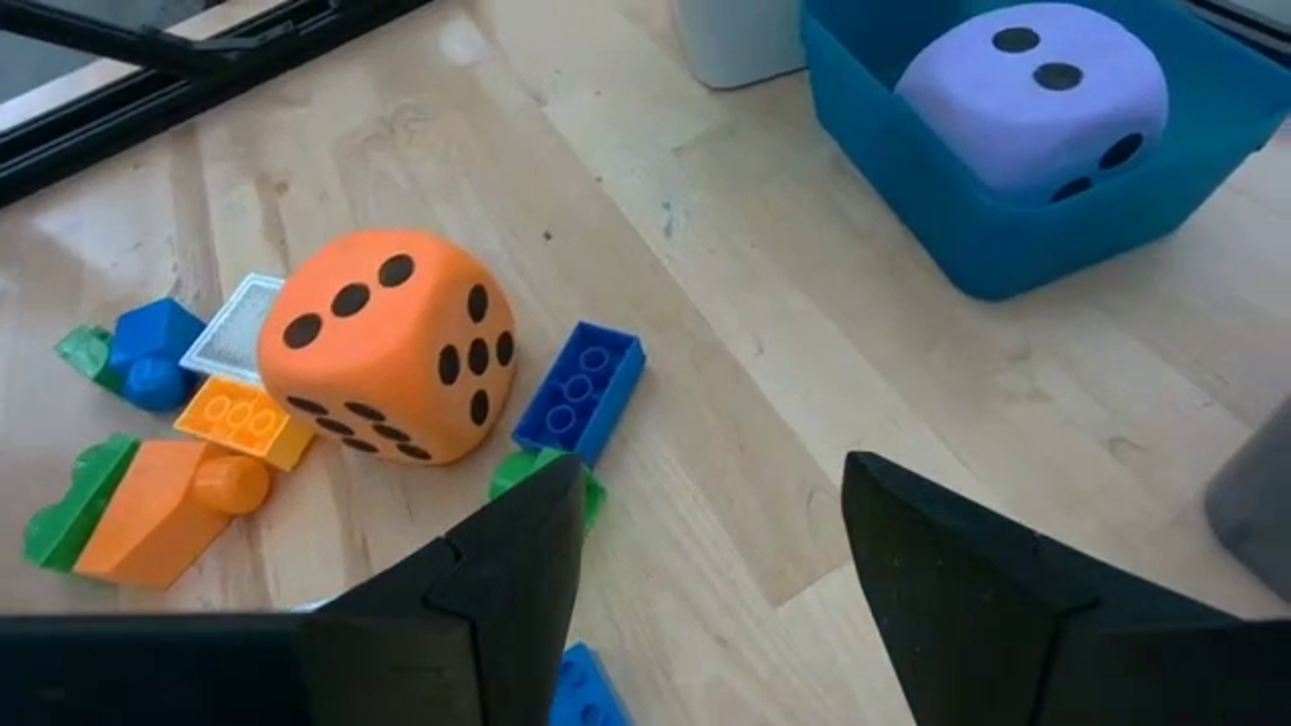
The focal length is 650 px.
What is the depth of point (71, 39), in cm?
46.1
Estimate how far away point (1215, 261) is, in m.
0.278
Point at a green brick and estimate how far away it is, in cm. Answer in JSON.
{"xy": [61, 527], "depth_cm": 28.8}
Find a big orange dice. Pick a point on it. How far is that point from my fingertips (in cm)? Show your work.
Where the fingertips would meet: pixel (711, 477), depth: about 10.9 cm
Big orange dice: pixel (388, 333), depth: about 24.6 cm
Ahead = object depth - fingertip depth = 24.6 - 10.9 = 13.7 cm
Right of the fingertips: about -10.9 cm
Down from the fingertips: about -3.1 cm
Distance = sqrt(ahead^2 + right^2 + down^2) = sqrt(13.7^2 + (-10.9)^2 + (-3.1)^2) = 17.8 cm
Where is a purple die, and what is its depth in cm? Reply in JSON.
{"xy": [1033, 87], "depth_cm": 24.2}
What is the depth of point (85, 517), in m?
0.291
